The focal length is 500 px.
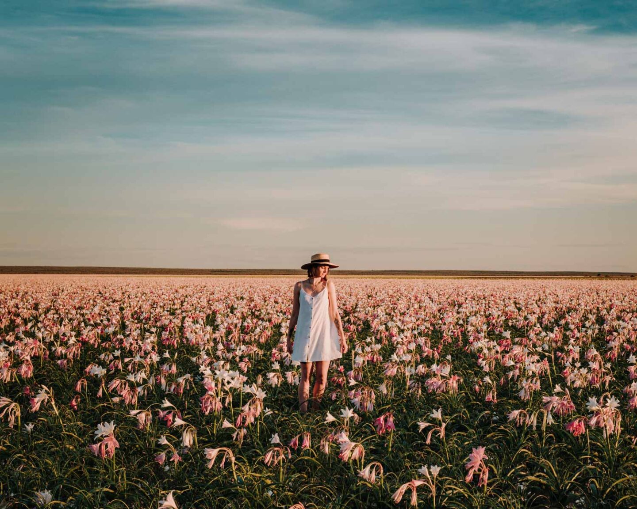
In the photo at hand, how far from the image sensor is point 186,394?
10117mm

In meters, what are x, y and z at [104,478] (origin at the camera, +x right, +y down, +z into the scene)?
(-2.65, 2.77, 6.21)

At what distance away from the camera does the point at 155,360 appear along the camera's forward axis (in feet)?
31.4

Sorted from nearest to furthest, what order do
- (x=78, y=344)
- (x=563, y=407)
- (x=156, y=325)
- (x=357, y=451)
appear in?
1. (x=357, y=451)
2. (x=563, y=407)
3. (x=78, y=344)
4. (x=156, y=325)

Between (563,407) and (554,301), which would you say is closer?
(563,407)

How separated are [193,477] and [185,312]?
662 inches

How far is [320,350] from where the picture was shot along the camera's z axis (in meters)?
8.41

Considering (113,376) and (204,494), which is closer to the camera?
(204,494)

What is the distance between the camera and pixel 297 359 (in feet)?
27.8

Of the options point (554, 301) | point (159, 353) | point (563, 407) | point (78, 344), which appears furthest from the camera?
point (554, 301)

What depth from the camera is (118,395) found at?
30.8 ft

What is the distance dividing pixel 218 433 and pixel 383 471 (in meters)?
2.66

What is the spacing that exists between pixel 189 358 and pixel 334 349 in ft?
21.3

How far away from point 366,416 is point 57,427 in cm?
498

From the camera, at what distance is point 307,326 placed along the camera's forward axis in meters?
8.42

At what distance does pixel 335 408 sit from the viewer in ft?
29.9

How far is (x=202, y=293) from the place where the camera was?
1164 inches

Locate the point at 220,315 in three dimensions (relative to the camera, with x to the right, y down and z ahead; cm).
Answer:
(-392, 242, 2002)

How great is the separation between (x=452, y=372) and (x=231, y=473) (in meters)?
6.65

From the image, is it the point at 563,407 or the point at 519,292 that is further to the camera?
the point at 519,292

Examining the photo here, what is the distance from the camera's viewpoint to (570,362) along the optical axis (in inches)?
372

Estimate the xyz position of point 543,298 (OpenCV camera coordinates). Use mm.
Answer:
(12706, 2511, 28391)

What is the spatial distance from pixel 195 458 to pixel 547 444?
16.3 ft
